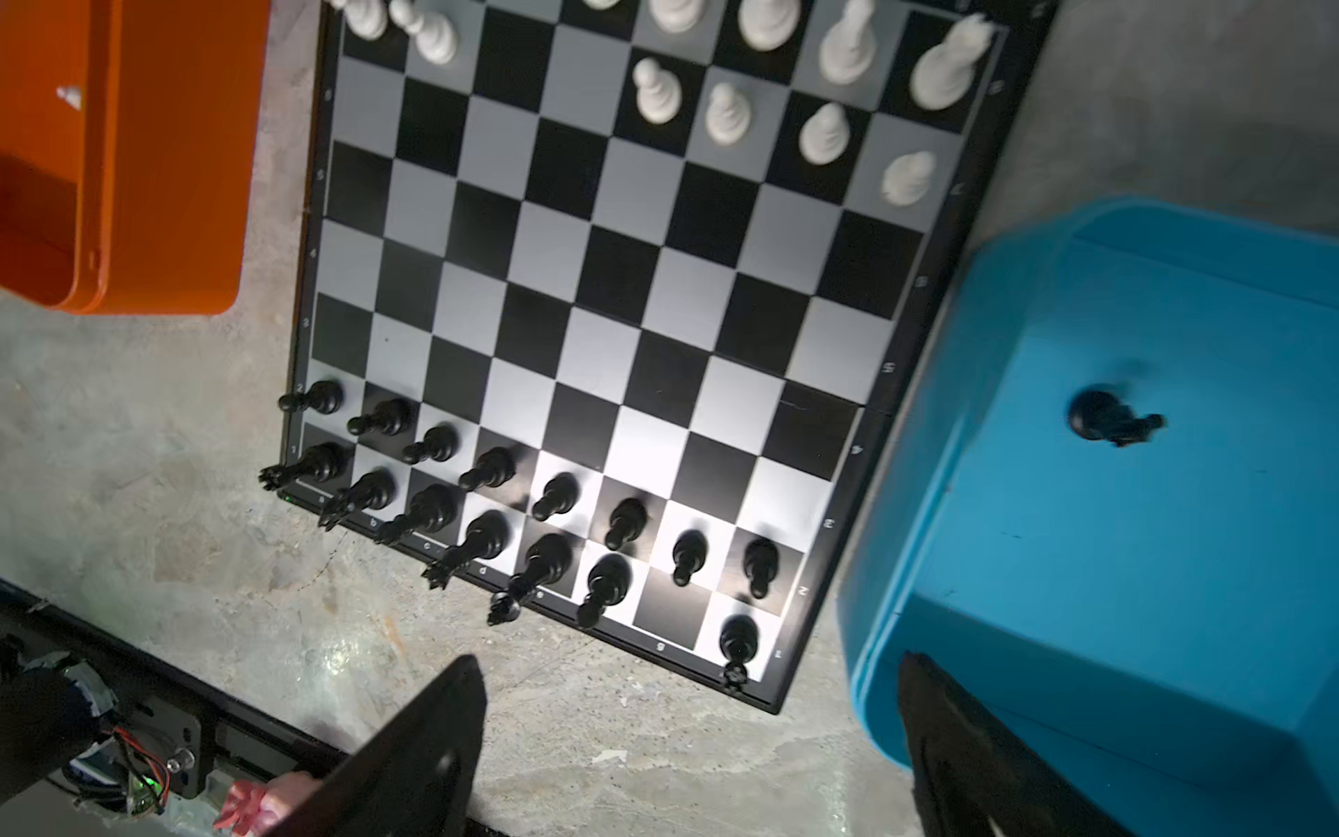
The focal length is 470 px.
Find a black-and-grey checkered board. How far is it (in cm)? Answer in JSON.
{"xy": [653, 306], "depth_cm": 19.7}
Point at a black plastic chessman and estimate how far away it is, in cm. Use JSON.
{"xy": [1104, 420], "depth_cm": 17.2}
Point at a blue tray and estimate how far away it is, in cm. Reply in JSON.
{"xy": [1118, 588], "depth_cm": 19.6}
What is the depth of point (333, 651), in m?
0.286
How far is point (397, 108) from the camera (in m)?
0.202
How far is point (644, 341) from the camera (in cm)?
20.0
